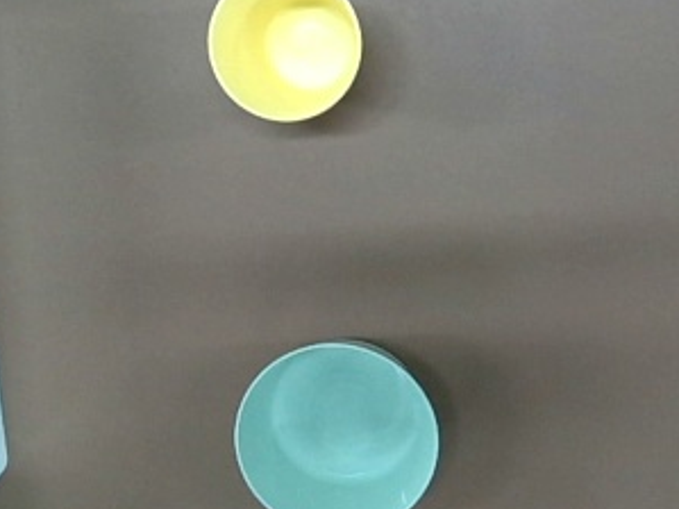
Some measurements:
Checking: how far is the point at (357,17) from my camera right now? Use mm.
509 mm
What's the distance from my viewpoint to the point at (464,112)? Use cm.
51.8 cm
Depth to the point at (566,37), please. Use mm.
498 mm
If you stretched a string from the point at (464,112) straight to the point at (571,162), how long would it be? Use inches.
2.8 in
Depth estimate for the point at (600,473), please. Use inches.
22.2 in
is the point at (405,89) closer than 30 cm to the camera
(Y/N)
N
